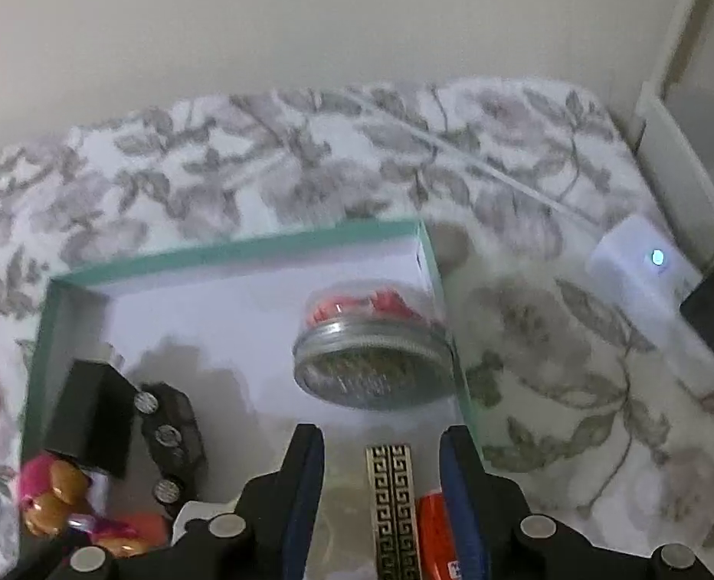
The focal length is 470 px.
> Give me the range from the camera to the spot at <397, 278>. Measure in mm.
267 mm
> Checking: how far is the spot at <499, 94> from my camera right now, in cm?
36.7 cm
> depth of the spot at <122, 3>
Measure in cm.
30.6 cm
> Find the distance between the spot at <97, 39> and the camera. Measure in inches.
12.9 in
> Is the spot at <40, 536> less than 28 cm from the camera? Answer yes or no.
yes
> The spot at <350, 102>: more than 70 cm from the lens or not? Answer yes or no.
no
